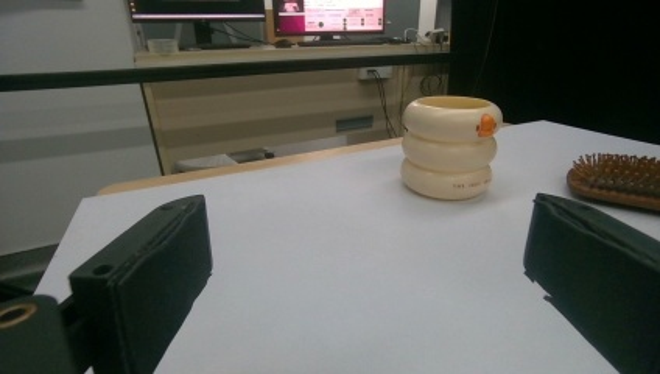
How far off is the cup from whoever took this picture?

approximately 34.6cm

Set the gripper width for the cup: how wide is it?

approximately 9.8cm

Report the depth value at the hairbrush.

approximately 35.5cm

